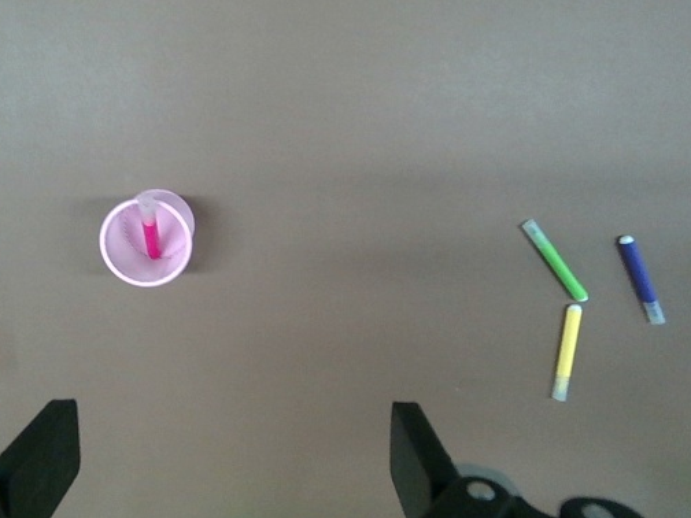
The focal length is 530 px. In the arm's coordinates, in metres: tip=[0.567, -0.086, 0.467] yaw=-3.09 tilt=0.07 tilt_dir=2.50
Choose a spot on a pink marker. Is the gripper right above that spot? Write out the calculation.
Pink marker: at (147, 203)
Spot straight below the gripper: (238, 233)
Gap right in the image ~ -0.086 m
Gap up in the image ~ 0.046 m
Image right, in the arm's axes = (cos(yaw), sin(yaw)) = (cos(-3.09), sin(-3.09)) = (-0.999, -0.052)
Image up, in the arm's axes = (-sin(yaw), cos(yaw)) = (0.052, -0.999)
Move = gap right * image right + gap up * image up = -0.086 * (-0.999, -0.052) + 0.046 * (0.052, -0.999) = (0.088, -0.041) m
New position = tip + move = (0.567, -0.086) + (0.088, -0.041) = (0.655, -0.127) m
Distance to move = sqrt(0.088**2 + (-0.041)**2) = 0.097 m
Lined up (within 0.02 m)? 0.097 >= 0.02, so no
